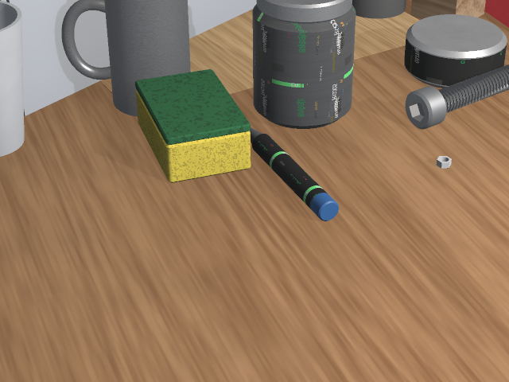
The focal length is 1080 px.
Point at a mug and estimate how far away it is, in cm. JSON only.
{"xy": [134, 44], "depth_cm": 83.5}
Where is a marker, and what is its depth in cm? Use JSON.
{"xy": [294, 176], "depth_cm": 76.5}
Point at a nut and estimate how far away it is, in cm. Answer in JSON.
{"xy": [444, 161], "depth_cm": 79.9}
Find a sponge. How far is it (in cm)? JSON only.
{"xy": [192, 125], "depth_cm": 77.9}
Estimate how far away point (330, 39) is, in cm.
80.9
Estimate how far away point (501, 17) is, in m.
2.844
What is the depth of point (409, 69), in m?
0.923
